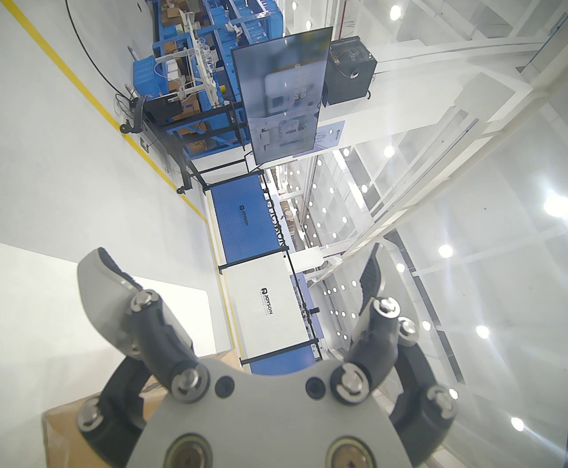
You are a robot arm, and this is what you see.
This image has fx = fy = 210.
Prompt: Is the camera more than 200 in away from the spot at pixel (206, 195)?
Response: No

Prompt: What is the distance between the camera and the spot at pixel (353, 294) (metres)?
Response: 7.144 m.

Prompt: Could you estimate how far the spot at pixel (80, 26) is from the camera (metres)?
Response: I'd estimate 1.430 m.

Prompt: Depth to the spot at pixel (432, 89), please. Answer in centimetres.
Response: Looks like 319.6 cm.

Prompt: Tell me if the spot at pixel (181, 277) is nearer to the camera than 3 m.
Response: Yes

